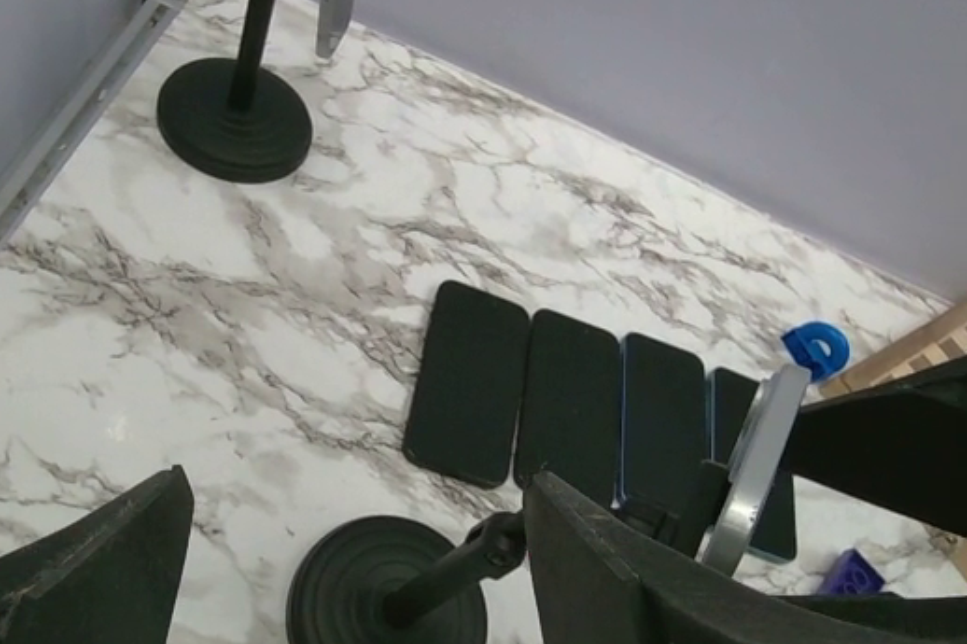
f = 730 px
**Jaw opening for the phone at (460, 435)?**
Close to 7.2 cm.

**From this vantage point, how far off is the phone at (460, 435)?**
Somewhere near 46.8 cm.

